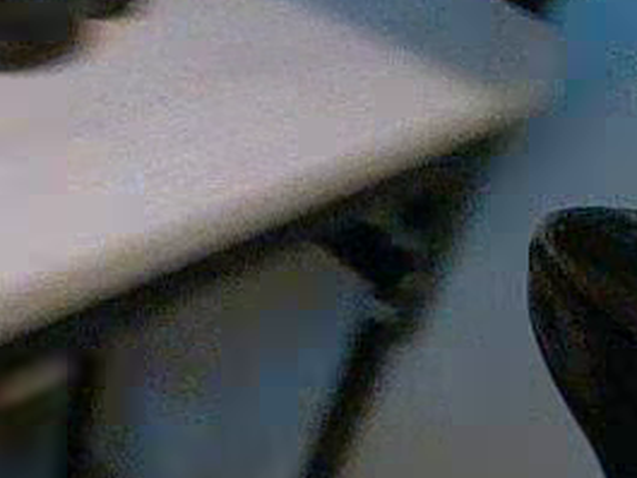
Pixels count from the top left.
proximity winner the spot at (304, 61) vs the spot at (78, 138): the spot at (78, 138)
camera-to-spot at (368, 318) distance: 0.49 metres
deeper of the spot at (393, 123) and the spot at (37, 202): the spot at (393, 123)
